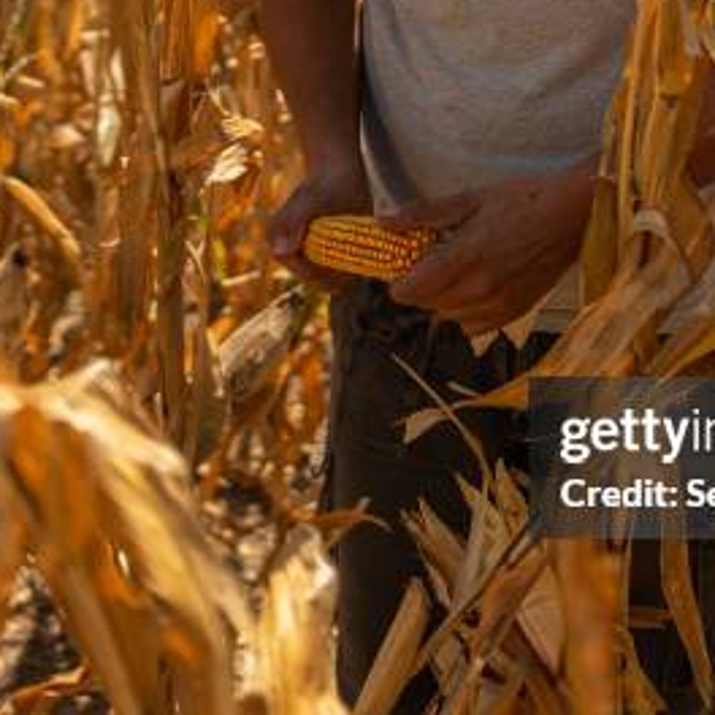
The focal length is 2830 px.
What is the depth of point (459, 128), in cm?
256.2
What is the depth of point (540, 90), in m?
2.50
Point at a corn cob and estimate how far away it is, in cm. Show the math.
Pixel: (364, 247)
Endpoints: (304, 242), (423, 253)
Span in the image = √((423 − 304)² + (253 − 242)²) = 120 px
Real span ≈ 10.5 cm
Distance from the camera = focal length × real span / span in the image = 2830 × 10.5 / 120 = 247.6 cm
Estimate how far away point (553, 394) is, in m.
2.13
